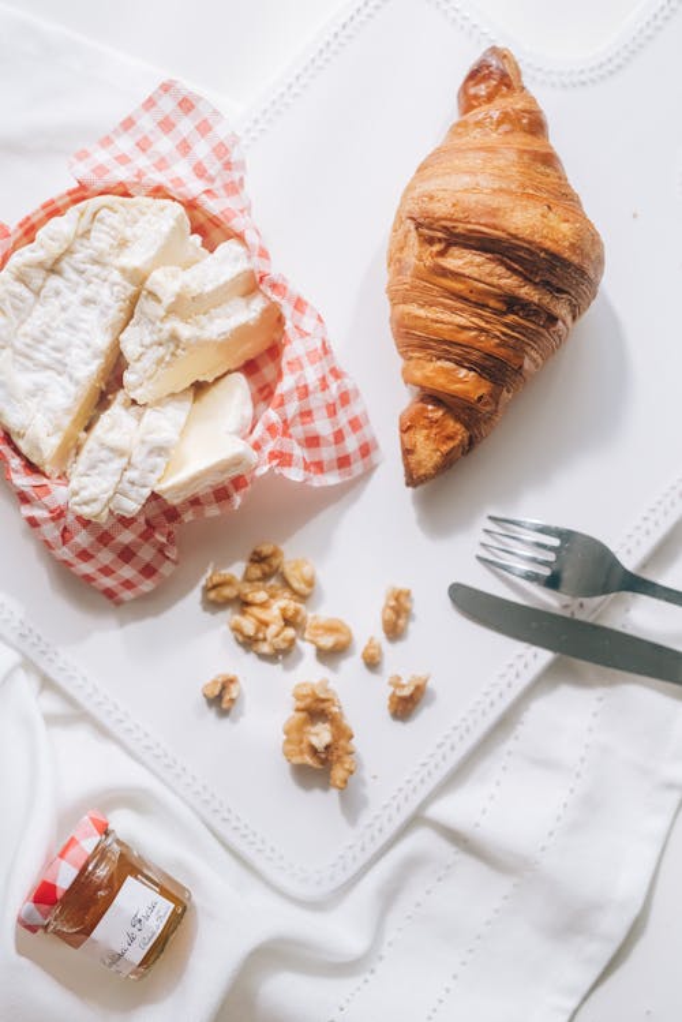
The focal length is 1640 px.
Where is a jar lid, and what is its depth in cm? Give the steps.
Position in the image: (62, 871)
Edges: (25, 928), (101, 813)
Size in the image = sqrt((101 - 25)**2 + (928 - 813)**2) = 138 px
Physical size ~ 4.3 cm
Depth = focal length * physical size / size in the image = 1640 * 4.3 / 138 = 51.1 cm
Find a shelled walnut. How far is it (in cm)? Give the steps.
Position in the image: (319, 733)
Edges: (303, 682), (338, 787)
Size in the image = sqrt((338 - 303)**2 + (787 - 682)**2) = 111 px
Physical size ~ 3.6 cm
Depth = focal length * physical size / size in the image = 1640 * 3.6 / 111 = 53.2 cm
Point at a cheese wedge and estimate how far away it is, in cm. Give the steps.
Position in the image: (197, 324)
Edges: (123, 381), (255, 281)
Size in the image = sqrt((255 - 123)**2 + (381 - 281)**2) = 166 px
Physical size ~ 5.2 cm
Depth = focal length * physical size / size in the image = 1640 * 5.2 / 166 = 51.4 cm
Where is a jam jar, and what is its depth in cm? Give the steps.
Position in the image: (107, 901)
Edges: (51, 861), (167, 943)
Size in the image = sqrt((167 - 51)**2 + (943 - 861)**2) = 142 px
Physical size ~ 4.5 cm
Depth = focal length * physical size / size in the image = 1640 * 4.5 / 142 = 52.0 cm
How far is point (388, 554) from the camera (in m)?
0.549
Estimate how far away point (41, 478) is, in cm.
52.7
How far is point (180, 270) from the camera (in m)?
0.518
